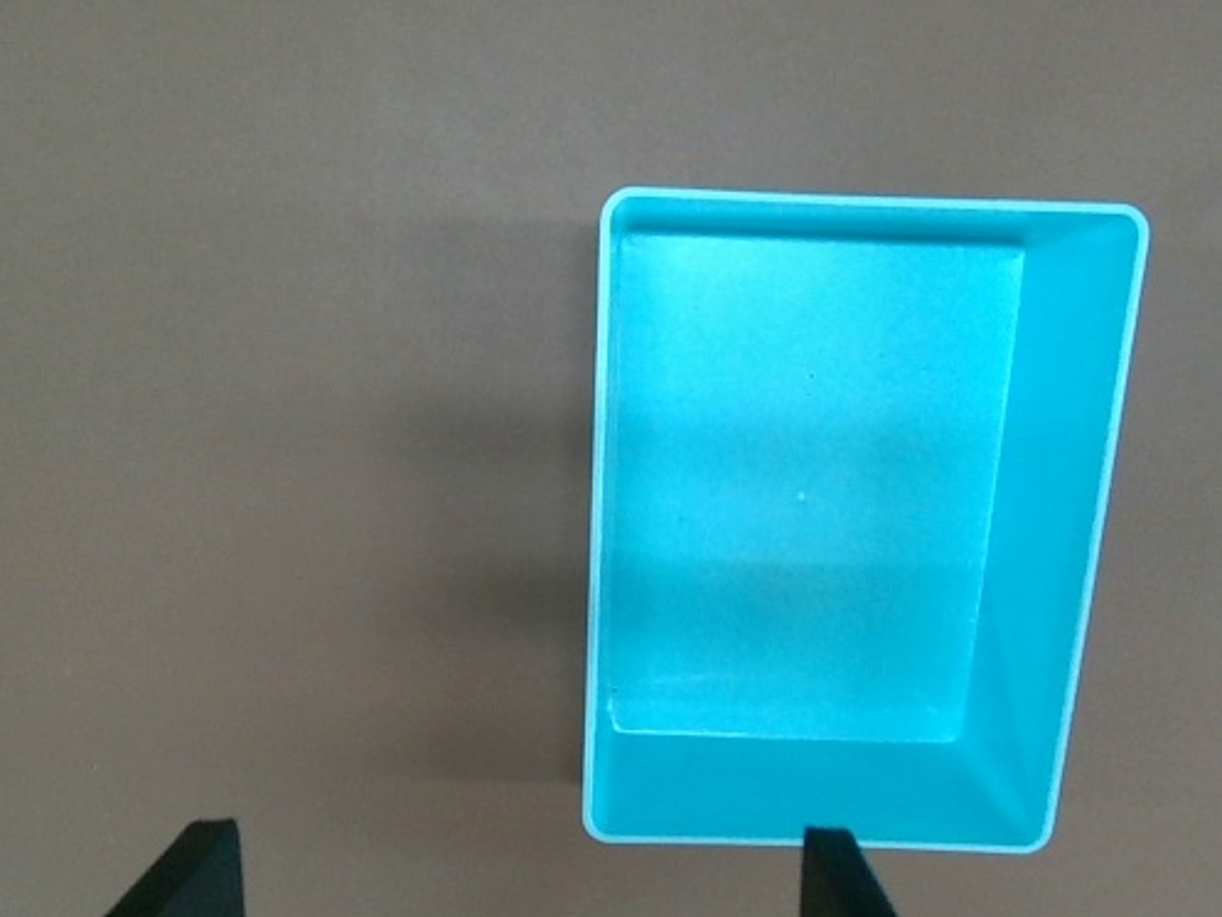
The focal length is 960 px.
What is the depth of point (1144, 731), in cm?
57.1
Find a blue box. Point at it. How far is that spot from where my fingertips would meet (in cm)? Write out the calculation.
Where the fingertips would meet: pixel (531, 851), depth ≈ 16.4 cm
Blue box: pixel (864, 392), depth ≈ 52.6 cm
Ahead = object depth - fingertip depth = 52.6 - 16.4 = 36.2 cm
Right of the fingertips ≈ 16.0 cm
Down from the fingertips ≈ -12.2 cm
Straight-line distance = √(ahead² + right² + down²) = √(36.2² + 16.0² + (-12.2)²) = 41.4 cm
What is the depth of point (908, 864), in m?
0.59
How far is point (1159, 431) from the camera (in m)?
0.53
